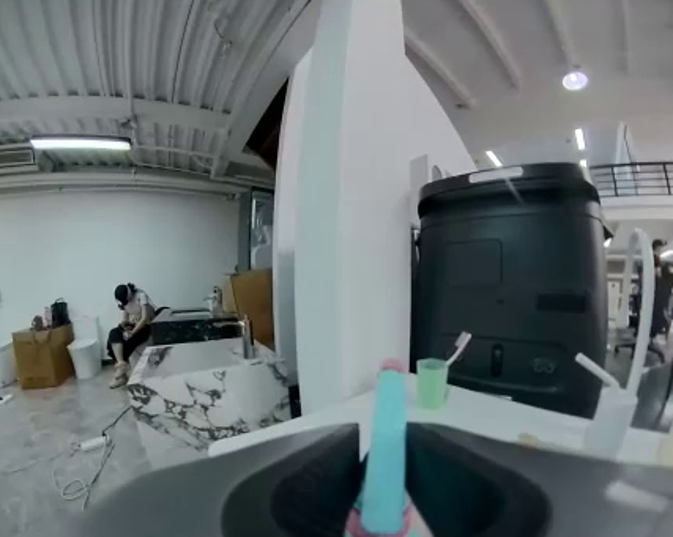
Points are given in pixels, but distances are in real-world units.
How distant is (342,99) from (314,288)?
0.466 m

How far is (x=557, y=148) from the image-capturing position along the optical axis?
468.2cm

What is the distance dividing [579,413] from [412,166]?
2.208 meters

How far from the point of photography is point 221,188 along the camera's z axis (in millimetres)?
3479

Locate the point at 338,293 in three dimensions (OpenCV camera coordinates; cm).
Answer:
(0.3, 5.3, 49.9)

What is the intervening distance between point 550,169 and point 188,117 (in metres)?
3.095

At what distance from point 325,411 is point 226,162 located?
134.87 inches

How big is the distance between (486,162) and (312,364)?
8174 millimetres

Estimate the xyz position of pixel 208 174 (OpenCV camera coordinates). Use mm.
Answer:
(-1989, -1490, 3529)

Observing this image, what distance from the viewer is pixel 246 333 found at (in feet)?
2.904

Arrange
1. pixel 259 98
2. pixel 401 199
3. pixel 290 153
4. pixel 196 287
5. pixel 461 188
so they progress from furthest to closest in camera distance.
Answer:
pixel 196 287 → pixel 259 98 → pixel 290 153 → pixel 401 199 → pixel 461 188

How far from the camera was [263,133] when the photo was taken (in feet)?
8.824

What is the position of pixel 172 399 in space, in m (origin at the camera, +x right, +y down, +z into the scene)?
(-0.466, 0.337, 0.543)

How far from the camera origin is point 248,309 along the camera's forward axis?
1.490m

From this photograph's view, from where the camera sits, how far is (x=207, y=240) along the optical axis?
365.5 cm

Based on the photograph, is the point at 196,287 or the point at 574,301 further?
the point at 196,287

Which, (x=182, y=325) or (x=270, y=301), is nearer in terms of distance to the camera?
(x=182, y=325)

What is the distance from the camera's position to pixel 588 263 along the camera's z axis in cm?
37.6

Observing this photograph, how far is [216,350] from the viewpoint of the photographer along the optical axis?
38.65 inches

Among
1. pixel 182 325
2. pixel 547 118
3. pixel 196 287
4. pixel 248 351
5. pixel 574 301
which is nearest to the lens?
pixel 574 301

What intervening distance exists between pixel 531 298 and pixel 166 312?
2.261 meters

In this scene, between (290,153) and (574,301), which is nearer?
(574,301)

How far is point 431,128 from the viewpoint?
2.505 metres
